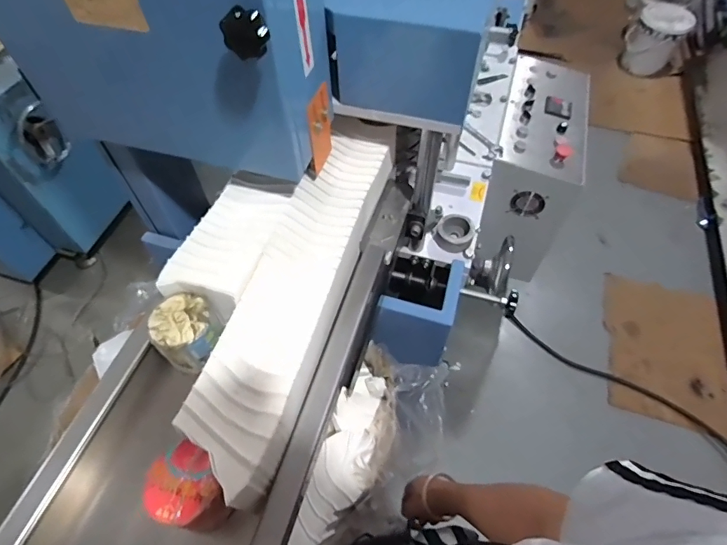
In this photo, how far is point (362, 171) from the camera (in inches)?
27.46

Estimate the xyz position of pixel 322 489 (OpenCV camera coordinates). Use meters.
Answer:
(-0.070, 0.362, 0.718)

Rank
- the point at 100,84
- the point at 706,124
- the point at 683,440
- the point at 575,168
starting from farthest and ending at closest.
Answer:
the point at 706,124
the point at 683,440
the point at 575,168
the point at 100,84

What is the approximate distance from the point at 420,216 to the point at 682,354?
1260 mm

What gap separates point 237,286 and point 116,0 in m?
0.348

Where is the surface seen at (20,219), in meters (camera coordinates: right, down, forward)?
(-1.241, -0.191, 1.538)

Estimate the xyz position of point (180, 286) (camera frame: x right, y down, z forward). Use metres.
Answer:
(-0.255, 0.020, 0.595)

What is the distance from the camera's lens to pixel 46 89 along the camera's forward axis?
24.03 inches

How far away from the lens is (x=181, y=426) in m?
0.471

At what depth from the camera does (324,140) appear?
2.189 feet

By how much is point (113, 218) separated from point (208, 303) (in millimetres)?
1425

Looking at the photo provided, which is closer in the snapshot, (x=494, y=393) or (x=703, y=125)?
(x=494, y=393)

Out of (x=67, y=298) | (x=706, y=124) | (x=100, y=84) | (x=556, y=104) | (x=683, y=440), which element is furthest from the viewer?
(x=706, y=124)

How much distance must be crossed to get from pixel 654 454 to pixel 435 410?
0.946m

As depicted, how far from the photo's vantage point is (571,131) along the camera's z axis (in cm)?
114.2

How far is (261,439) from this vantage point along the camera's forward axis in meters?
0.462

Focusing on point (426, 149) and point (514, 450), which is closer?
point (426, 149)

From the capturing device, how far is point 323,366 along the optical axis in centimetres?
56.8

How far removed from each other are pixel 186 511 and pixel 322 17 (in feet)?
1.974

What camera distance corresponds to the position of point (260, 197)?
679 mm

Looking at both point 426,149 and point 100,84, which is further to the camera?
point 426,149

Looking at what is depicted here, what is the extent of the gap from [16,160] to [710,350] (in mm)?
2329

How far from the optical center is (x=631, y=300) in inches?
63.35
